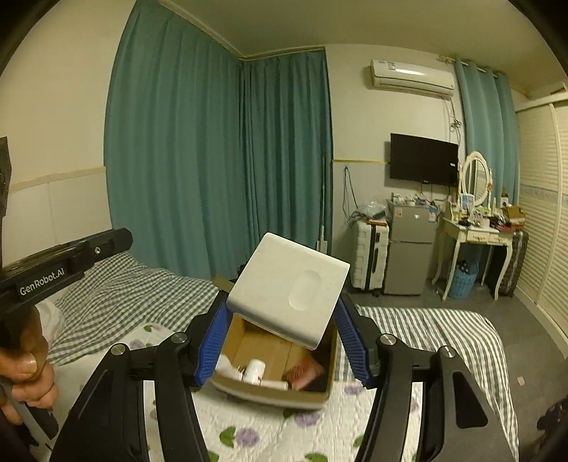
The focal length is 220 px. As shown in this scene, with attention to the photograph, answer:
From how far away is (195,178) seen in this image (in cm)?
147.1

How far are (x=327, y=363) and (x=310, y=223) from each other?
6.283 ft

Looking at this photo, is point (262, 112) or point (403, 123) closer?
point (403, 123)

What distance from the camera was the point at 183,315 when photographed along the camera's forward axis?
0.529 m

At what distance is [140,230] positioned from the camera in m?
1.077

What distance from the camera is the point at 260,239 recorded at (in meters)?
2.443

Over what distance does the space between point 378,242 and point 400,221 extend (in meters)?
0.244

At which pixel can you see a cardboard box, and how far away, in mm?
(325,393), 262 mm

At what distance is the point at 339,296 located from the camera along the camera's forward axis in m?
0.102

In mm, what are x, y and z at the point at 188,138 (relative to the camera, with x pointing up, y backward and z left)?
(713, -1340, 683)

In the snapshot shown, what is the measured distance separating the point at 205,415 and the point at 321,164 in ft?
6.954

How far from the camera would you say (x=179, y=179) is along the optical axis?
4.330 feet

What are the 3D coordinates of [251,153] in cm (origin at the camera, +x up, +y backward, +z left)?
(88.5, -214.5, 34.3)

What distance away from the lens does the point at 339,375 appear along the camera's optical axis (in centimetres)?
38.0

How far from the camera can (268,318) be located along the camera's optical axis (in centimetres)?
8.9

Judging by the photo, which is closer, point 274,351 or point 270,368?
point 270,368

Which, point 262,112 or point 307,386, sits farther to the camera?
point 262,112

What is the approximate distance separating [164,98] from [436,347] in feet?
5.715

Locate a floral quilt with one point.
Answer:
[276,434]
